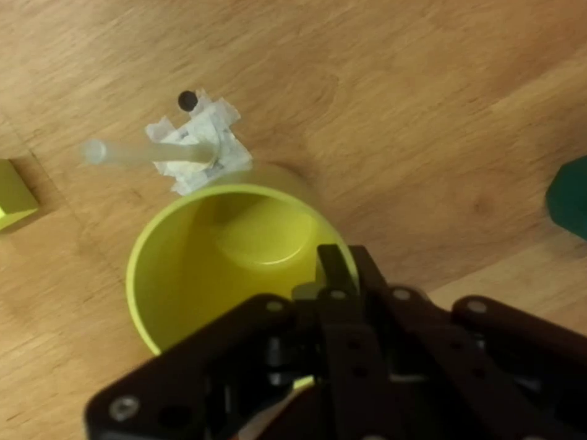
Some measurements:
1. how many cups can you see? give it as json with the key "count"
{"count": 1}
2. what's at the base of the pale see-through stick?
crumpled white tape
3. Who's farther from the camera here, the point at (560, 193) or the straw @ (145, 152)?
The point at (560, 193).
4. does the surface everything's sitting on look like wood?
yes, it has a light brown wood grain look.
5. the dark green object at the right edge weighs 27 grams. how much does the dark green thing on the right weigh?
it weighs 27 grams.
